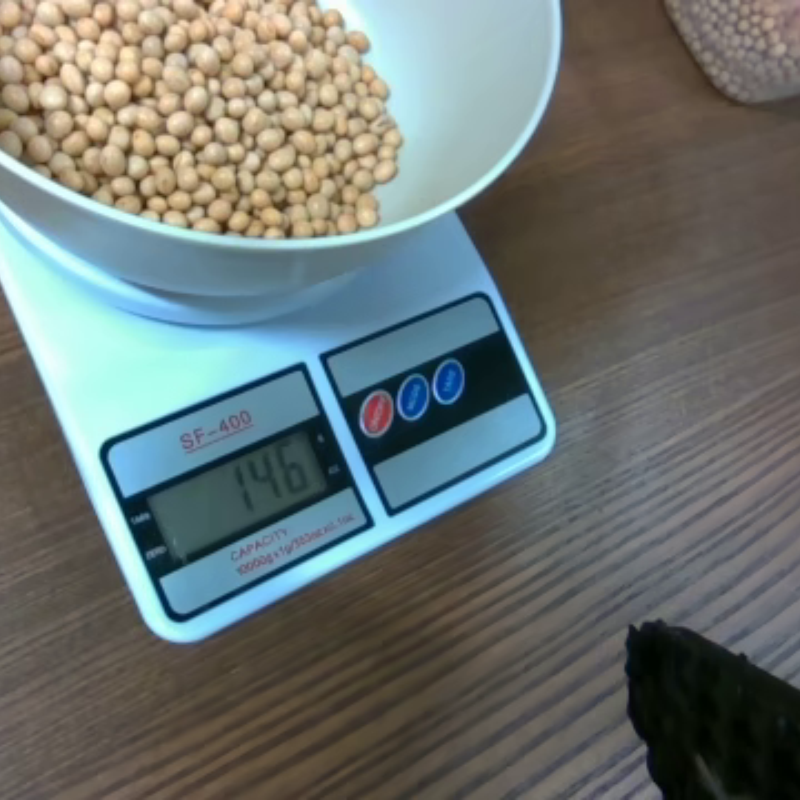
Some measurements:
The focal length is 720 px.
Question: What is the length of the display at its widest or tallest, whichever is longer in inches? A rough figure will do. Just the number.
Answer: 2

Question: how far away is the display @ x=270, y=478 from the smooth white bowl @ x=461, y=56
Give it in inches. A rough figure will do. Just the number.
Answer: 5

